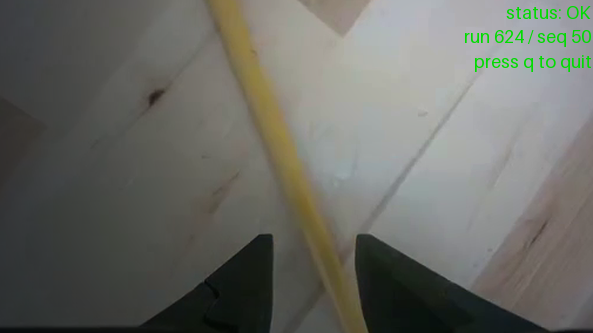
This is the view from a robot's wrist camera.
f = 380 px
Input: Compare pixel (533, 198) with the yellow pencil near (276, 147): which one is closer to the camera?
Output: The yellow pencil near (276, 147) is nearer the lens.
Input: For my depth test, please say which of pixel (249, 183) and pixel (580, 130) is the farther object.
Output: Pixel (580, 130) is the more distant one.
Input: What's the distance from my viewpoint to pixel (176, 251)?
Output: Estimated at 11.2 cm.
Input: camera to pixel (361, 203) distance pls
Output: Maybe 12.4 cm.
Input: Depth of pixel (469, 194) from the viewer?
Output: 13.2 cm from the camera.
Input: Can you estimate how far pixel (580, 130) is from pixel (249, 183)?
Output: approx 12.1 cm
